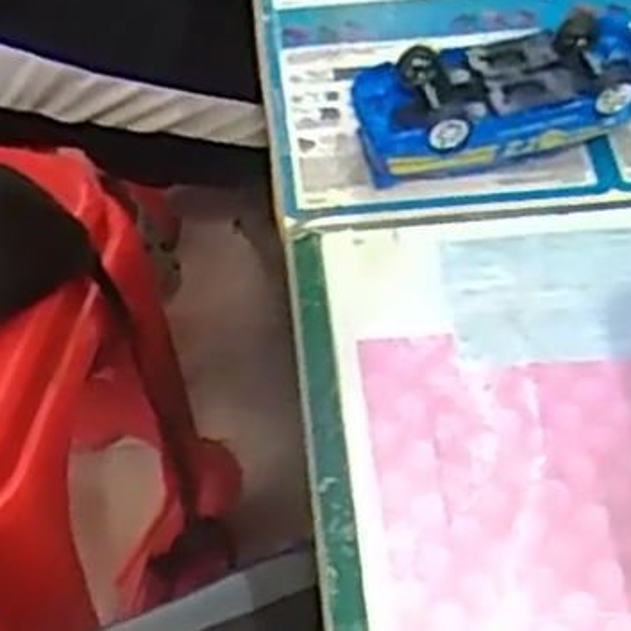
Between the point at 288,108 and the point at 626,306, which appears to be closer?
the point at 626,306

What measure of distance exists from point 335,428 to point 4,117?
1.994ft

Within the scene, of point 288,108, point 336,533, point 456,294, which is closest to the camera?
point 336,533

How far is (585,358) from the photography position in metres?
0.501

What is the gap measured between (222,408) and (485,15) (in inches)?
31.43

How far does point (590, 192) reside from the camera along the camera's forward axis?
0.559 m

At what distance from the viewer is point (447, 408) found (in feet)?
1.569

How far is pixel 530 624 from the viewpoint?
418mm

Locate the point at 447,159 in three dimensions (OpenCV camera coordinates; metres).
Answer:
(0.059, -0.069, 0.541)

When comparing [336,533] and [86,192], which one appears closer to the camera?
[336,533]

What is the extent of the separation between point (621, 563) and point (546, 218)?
0.572ft

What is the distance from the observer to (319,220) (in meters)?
0.539

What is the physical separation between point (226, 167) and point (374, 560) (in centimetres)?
64.6

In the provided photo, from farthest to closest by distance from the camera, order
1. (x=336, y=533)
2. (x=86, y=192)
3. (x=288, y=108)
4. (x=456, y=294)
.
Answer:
1. (x=86, y=192)
2. (x=288, y=108)
3. (x=456, y=294)
4. (x=336, y=533)

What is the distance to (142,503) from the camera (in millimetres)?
1356

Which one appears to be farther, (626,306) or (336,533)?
(626,306)

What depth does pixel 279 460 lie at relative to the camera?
1.355m

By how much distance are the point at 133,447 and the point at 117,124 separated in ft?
1.541

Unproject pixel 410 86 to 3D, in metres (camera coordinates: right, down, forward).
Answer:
(0.043, -0.104, 0.561)

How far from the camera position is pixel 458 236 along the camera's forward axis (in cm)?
53.9

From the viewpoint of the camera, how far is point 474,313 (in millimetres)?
509

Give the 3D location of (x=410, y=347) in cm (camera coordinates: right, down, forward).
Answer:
(3.9, 1.4, 49.6)

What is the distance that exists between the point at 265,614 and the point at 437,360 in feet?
0.464
